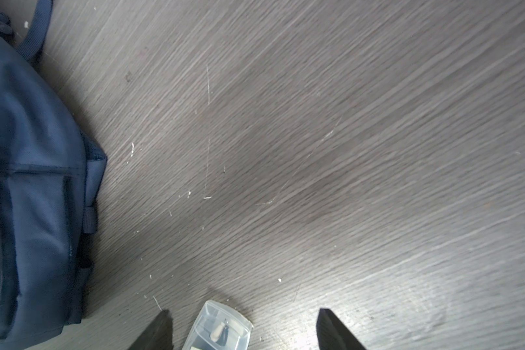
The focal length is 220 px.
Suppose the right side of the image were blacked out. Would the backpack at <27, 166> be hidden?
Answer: no
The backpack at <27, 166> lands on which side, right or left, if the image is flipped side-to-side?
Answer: right
